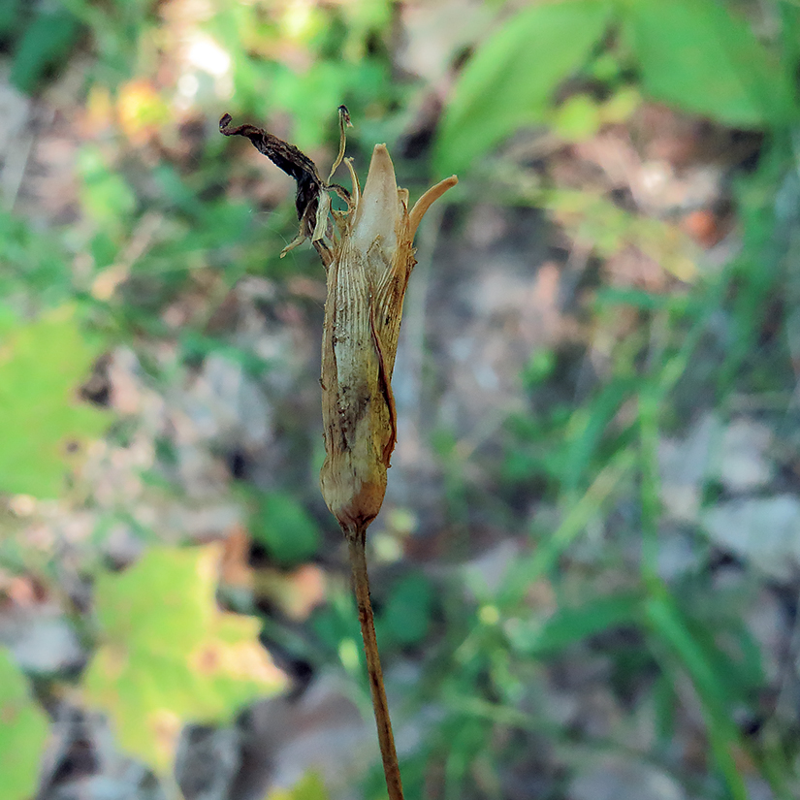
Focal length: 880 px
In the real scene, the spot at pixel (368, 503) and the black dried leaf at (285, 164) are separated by 43 mm, point to point.
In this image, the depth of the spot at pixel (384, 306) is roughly 102 mm.
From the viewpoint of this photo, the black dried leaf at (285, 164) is 109 mm away.
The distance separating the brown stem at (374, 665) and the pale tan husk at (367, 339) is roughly 36 mm.
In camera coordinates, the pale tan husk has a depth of 101 mm.
